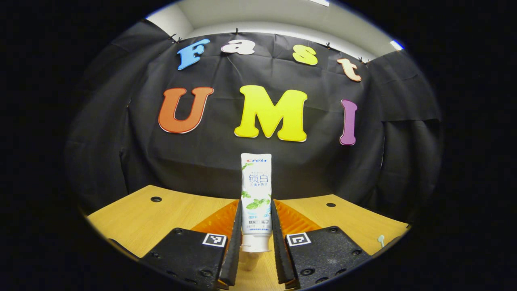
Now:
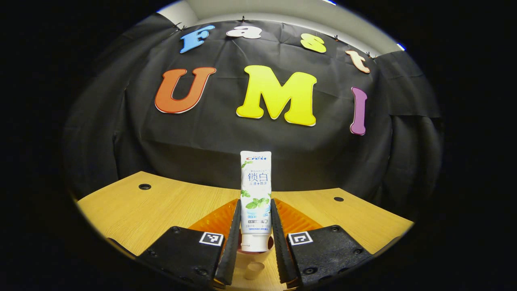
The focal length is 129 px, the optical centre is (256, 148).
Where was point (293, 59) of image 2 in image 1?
[285, 75]
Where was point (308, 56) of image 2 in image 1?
[300, 71]
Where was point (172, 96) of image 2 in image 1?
[174, 116]
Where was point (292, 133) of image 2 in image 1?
[285, 149]
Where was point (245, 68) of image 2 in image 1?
[241, 89]
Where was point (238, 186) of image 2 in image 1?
[239, 196]
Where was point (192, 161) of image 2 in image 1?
[197, 176]
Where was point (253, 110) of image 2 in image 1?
[250, 130]
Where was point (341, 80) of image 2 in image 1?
[332, 92]
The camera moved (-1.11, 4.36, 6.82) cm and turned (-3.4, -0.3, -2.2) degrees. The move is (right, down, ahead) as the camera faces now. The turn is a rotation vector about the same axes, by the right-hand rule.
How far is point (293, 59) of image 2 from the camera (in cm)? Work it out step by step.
Same point in image 1: (285, 75)
Lens distortion: too large to triangulate
Depth by eye ≈ 49.4 cm
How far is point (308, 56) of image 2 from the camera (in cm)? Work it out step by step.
Same point in image 1: (300, 71)
Lens distortion: too large to triangulate
Depth by eye ≈ 50.6 cm
